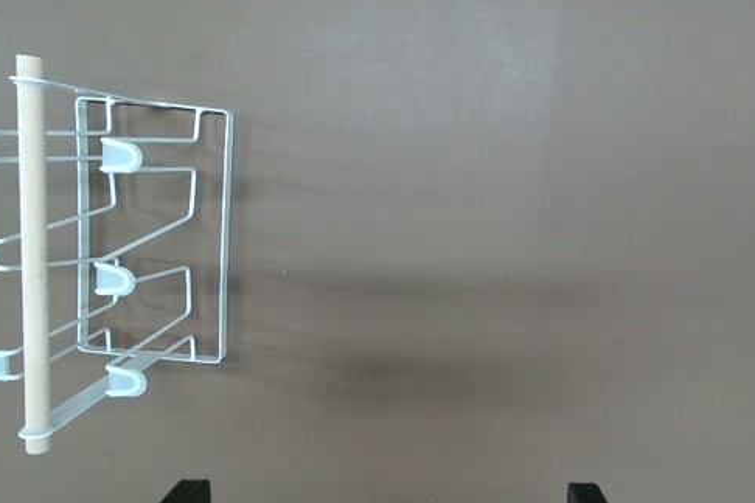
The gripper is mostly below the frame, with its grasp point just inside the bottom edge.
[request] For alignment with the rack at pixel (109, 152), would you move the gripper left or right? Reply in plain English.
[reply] In this image, the rack sits on the gripper's left.
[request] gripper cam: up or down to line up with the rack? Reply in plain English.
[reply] To be aimed dead at the rack, I should move in my camera view up.
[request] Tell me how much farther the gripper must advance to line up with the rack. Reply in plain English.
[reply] Measured along the approach axis, the fingertips are short of the rack by 9 inches.
